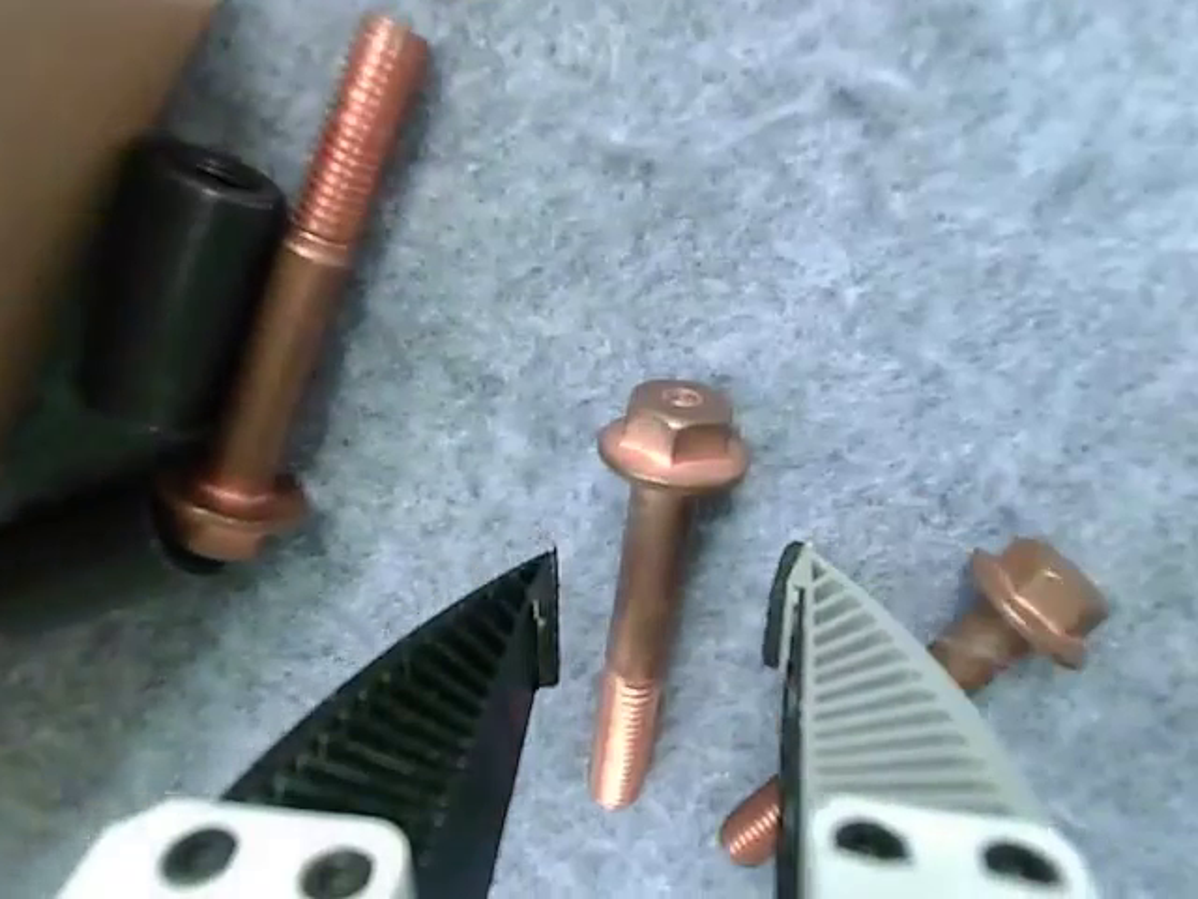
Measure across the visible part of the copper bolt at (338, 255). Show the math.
Real span ≈ 7.1 cm
Endpoints: (209, 557), (428, 48)
Apparent span = √((428 - 209)² + (557 - 48)²) = 554 px
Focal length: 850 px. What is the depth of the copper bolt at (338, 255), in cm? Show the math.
Distance = focal length × real span / apparent span = 850 × 7.1 / 554 = 10.9 cm
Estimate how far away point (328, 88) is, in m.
0.099
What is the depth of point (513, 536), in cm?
12.5
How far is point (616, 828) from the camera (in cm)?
15.0
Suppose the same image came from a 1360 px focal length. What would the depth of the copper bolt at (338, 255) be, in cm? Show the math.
Distance = focal length × real span / apparent span = 1360 × 7.1 / 554 = 17.4 cm
